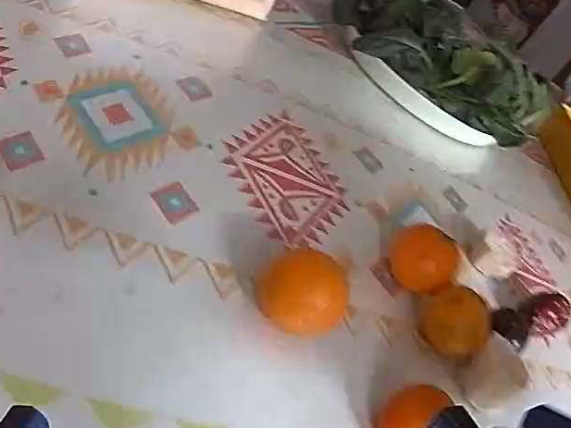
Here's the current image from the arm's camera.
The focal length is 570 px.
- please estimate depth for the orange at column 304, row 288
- About 8.4in
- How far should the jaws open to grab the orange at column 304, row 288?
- About 1.4in
